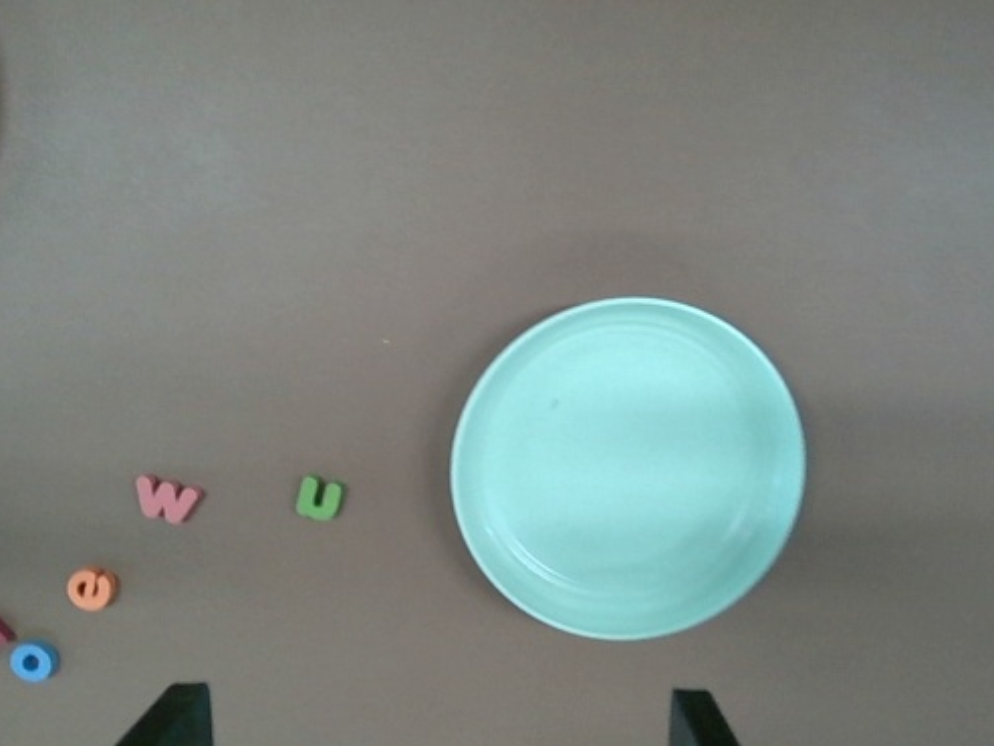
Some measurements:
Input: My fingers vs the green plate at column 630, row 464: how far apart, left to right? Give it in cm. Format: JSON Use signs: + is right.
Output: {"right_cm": 9.1}
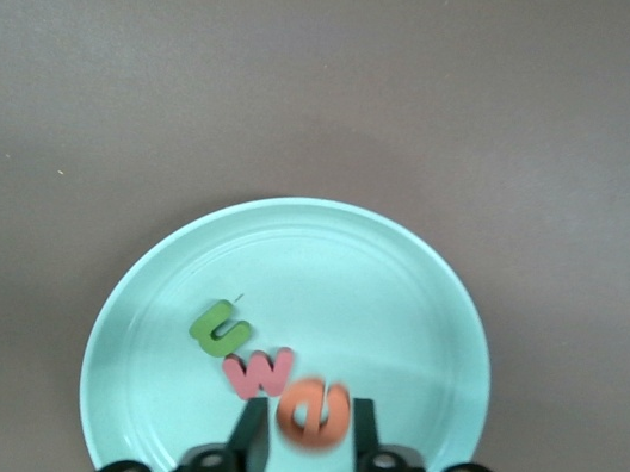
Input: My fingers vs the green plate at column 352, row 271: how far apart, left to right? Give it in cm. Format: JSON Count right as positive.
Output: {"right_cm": 1.6}
